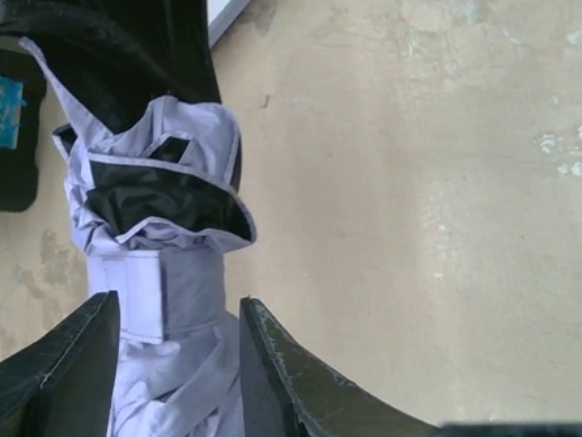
closest to cam between the spot at pixel x=504, y=170 and the spot at pixel x=12, y=245? Reply in plain English.

Of the spot at pixel x=12, y=245 and the spot at pixel x=504, y=170, the one nearer the lens is the spot at pixel x=504, y=170.

Looking at this photo, would you say the spot at pixel x=68, y=298 is nearer to the camera than the spot at pixel x=126, y=179?

nope

Which is closest to the camera between the spot at pixel x=267, y=258 and the spot at pixel x=531, y=255? Reply in plain English.

From the camera's viewpoint, the closer of the spot at pixel x=267, y=258 and the spot at pixel x=531, y=255 is the spot at pixel x=531, y=255.

